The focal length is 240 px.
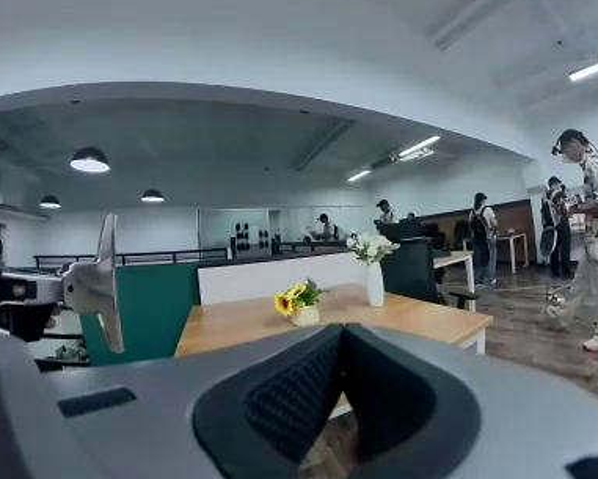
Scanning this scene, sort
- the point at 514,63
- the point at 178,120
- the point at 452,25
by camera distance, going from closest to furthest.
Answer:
the point at 452,25, the point at 514,63, the point at 178,120

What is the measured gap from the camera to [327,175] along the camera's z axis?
5.898 meters

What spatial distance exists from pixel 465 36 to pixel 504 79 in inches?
47.67

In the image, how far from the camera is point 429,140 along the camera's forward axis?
3977 mm

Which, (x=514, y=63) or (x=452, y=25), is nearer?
(x=452, y=25)

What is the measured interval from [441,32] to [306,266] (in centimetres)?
308.7

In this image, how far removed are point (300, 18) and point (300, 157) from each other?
4461 millimetres

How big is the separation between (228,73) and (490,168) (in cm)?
511.0

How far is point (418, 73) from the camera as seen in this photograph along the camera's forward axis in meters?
1.962

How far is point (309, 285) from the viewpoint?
939mm

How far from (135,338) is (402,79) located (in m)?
2.969

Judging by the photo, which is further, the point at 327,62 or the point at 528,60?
the point at 528,60

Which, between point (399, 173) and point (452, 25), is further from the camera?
point (399, 173)

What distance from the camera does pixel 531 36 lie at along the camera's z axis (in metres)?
1.468

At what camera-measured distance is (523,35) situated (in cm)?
150.0

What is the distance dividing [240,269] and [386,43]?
2.548 meters

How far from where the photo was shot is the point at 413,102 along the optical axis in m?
1.913

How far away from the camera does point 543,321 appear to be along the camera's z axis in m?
1.561

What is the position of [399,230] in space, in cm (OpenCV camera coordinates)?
(72.2, -5.8, 161.5)

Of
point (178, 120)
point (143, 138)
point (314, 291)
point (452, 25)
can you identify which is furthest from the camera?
point (143, 138)

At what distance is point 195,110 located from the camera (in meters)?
3.901

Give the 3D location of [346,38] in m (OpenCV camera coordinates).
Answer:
(0.371, -1.859, 1.718)

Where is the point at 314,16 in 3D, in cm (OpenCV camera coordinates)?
(5.8, -201.7, 162.7)
